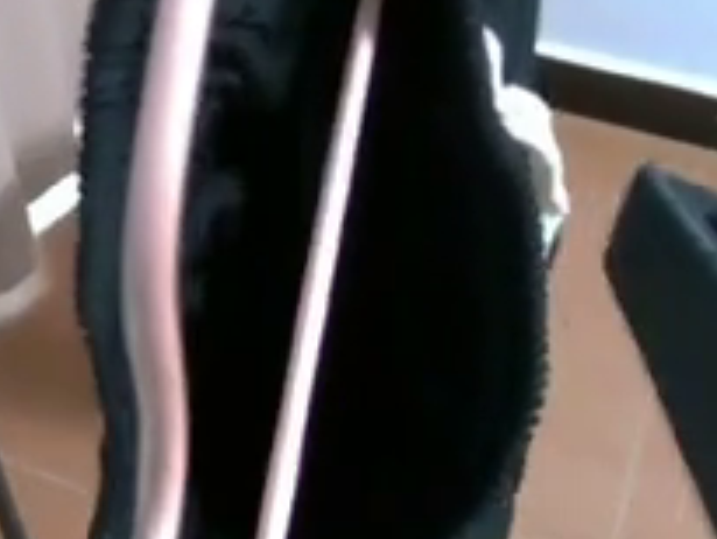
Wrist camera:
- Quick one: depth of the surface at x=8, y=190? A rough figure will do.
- about 1.2 metres
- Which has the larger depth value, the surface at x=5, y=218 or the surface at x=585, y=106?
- the surface at x=585, y=106
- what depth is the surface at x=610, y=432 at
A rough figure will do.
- about 1.4 metres
